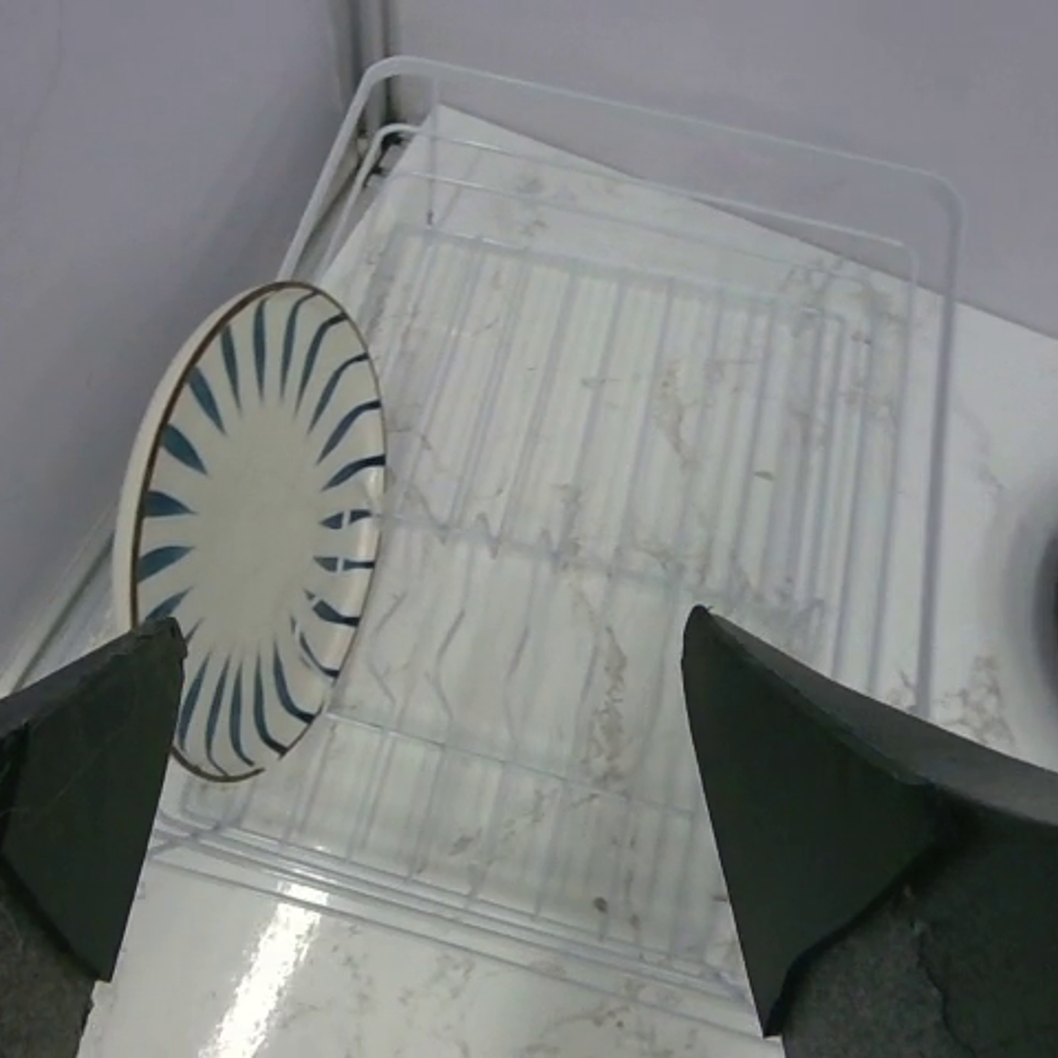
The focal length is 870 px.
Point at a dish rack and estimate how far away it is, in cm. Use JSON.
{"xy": [660, 342], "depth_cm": 52.2}
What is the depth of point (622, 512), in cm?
48.1
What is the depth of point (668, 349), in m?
0.520
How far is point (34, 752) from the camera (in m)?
0.094
